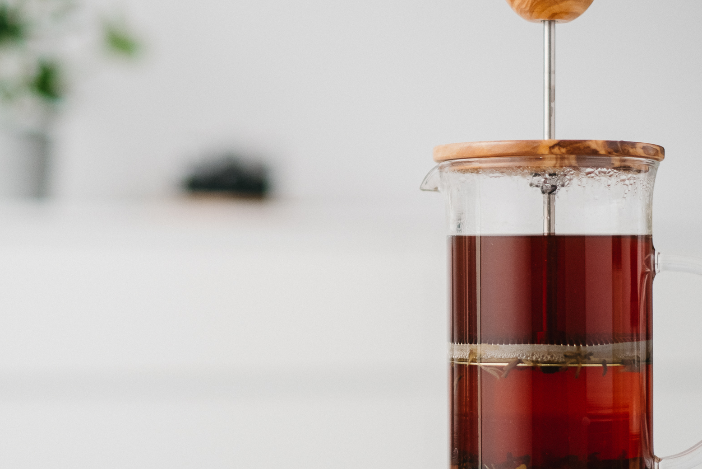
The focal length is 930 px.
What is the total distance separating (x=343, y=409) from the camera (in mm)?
2083

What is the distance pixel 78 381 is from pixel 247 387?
375 millimetres

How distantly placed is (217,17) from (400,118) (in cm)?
58

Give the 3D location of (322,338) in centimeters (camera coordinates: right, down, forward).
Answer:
(-6, 23, 208)

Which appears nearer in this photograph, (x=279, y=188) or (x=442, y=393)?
(x=442, y=393)

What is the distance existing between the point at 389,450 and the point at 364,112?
96cm

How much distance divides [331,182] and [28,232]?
848 mm

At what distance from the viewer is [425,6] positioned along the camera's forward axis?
2.60 metres

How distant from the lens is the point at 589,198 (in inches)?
23.7

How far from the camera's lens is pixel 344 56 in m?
2.59

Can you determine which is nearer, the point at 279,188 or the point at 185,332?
the point at 185,332

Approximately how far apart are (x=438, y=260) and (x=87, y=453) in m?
0.90

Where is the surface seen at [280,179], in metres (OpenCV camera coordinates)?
(-0.19, -0.15, 2.56)

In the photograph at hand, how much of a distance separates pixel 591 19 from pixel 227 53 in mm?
1016

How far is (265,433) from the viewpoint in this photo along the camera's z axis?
208cm

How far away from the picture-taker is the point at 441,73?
2.59 m

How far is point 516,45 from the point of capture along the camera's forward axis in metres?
2.58

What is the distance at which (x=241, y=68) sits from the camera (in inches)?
101

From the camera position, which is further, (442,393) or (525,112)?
(525,112)

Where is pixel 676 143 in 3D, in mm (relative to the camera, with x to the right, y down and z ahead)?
(906, -251, 2590)

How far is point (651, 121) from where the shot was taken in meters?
2.59
